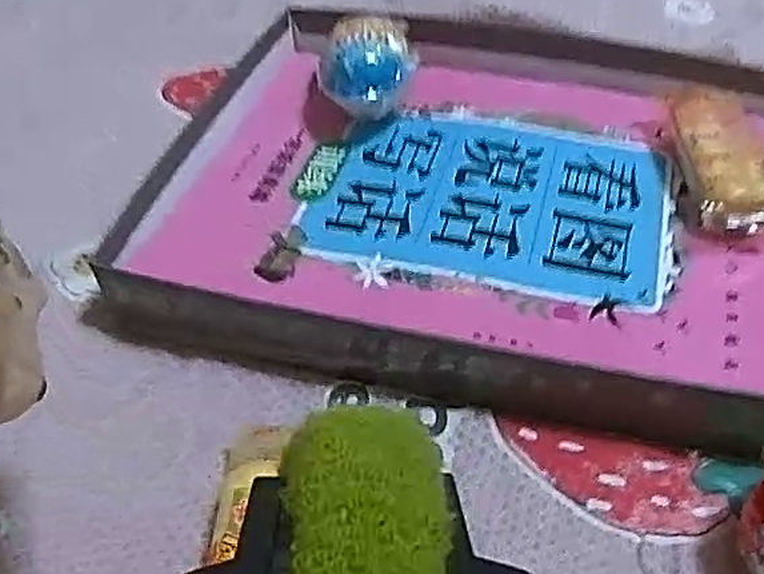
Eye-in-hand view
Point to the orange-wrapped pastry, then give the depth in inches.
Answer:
(727, 159), 13.8 inches
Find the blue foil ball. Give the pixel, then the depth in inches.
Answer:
(367, 66), 15.8 inches
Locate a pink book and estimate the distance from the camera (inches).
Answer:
(527, 279), 13.5 inches
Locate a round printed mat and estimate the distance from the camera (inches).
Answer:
Not in this picture
